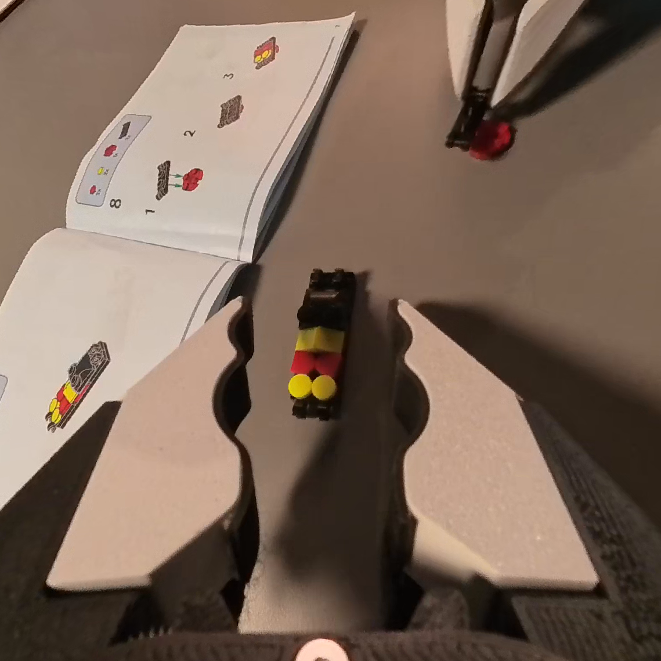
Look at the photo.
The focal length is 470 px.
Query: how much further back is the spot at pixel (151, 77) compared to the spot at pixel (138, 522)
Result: 18.3 cm.
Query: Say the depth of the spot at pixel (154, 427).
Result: 8.6 cm.
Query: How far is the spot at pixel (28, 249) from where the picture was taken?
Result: 22.7 cm.
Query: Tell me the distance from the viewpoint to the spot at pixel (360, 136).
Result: 20.3 cm.
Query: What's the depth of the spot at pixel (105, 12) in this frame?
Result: 29.7 cm.
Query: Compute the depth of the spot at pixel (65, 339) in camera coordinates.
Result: 18.5 cm.
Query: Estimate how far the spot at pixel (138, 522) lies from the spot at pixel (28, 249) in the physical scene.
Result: 20.8 cm.
